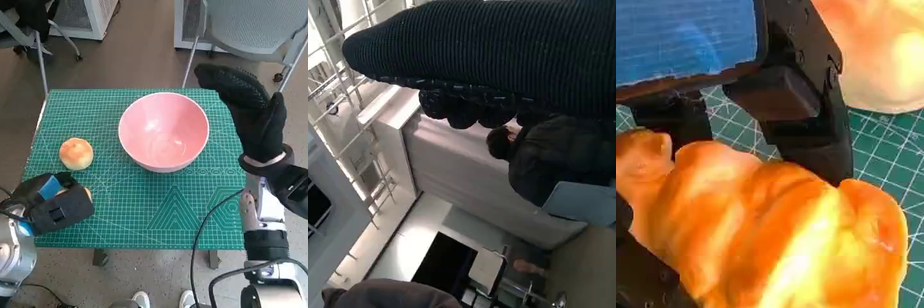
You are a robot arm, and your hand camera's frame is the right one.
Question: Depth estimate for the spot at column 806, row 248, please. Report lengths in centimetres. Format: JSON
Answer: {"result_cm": 11.5}

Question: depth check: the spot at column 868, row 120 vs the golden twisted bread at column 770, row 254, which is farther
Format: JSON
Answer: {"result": "spot at column 868, row 120"}

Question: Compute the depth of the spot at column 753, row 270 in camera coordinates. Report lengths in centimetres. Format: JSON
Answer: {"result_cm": 11.3}

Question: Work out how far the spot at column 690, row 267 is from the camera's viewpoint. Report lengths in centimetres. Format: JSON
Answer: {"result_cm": 11.7}

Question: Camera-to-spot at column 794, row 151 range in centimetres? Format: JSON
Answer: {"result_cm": 13.6}

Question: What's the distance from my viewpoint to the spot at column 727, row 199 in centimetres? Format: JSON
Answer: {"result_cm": 12.3}

